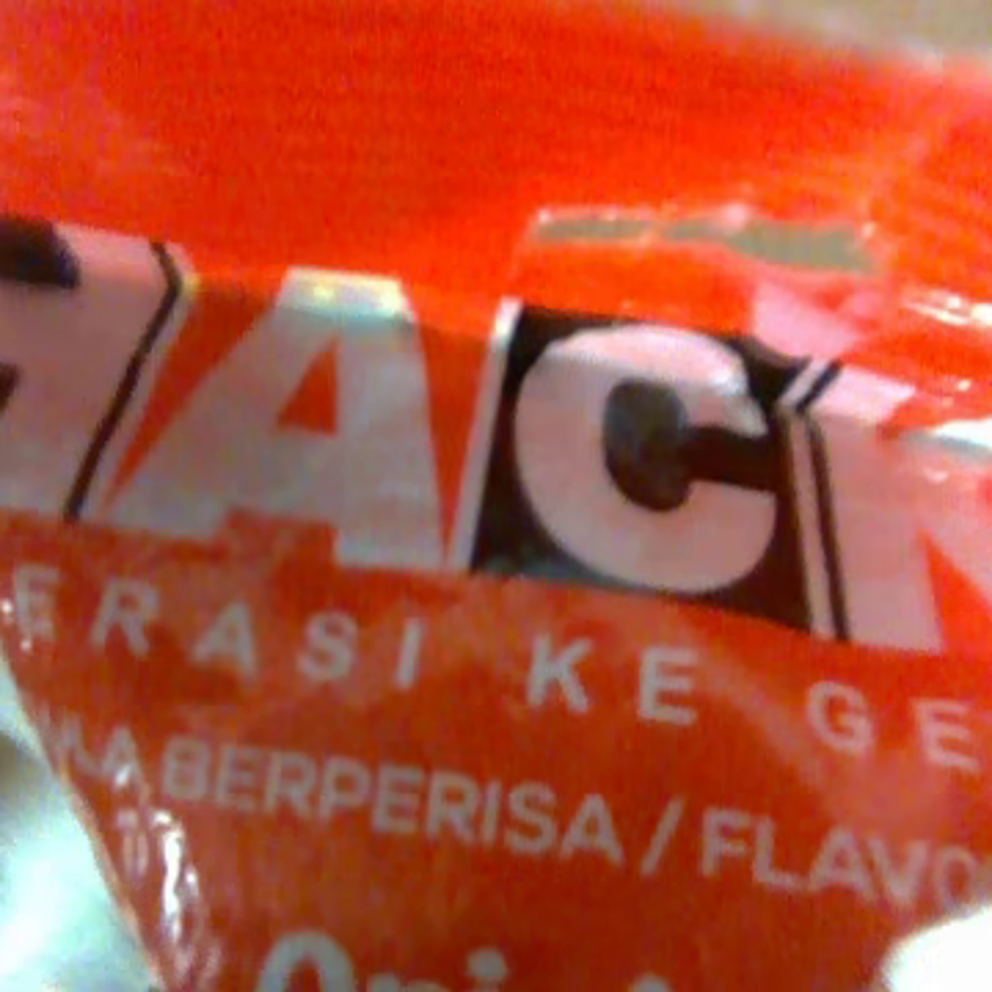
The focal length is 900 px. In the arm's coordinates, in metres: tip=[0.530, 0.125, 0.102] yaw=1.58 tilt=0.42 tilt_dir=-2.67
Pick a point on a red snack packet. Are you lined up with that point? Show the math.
Red snack packet: pixel (866, 566)
Where the gripper would land: (591, 617)
Gap right in the picture ≈ 0.058 m
Gap up in the picture ≈ 0.013 m
Picture right, in the arm's axes = (cos(yaw), sin(yaw)) = (cos(1.58), sin(1.58)) = (-0.009, 1.000)
Picture up, in the arm's axes = (-sin(yaw), cos(yaw)) = (-1.000, -0.009)
Move = gap right · picture right + gap up · picture up = 0.058 · (-0.009, 1.000) + 0.013 · (-1.000, -0.009) = (-0.014, 0.058) m
Target = tip + move = (0.530, 0.125) + (-0.014, 0.058) = (0.516, 0.183) m
Length of the move = √((-0.014)² + 0.058²) = 0.060 m
Lined up (within 0.02 m)? 0.060 ≥ 0.02, so no
